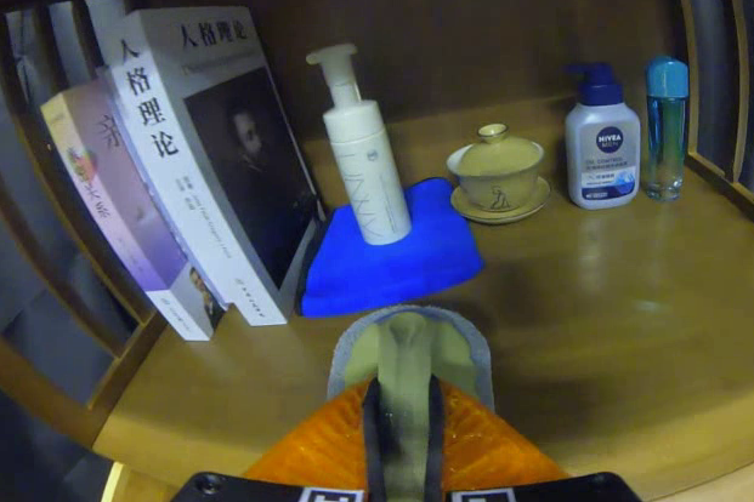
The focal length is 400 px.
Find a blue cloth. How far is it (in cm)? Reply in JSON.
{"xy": [368, 275], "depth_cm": 28.7}
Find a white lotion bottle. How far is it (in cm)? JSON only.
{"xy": [357, 133], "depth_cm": 28.3}
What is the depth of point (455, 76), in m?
0.346
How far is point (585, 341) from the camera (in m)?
0.213
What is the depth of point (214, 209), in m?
0.234
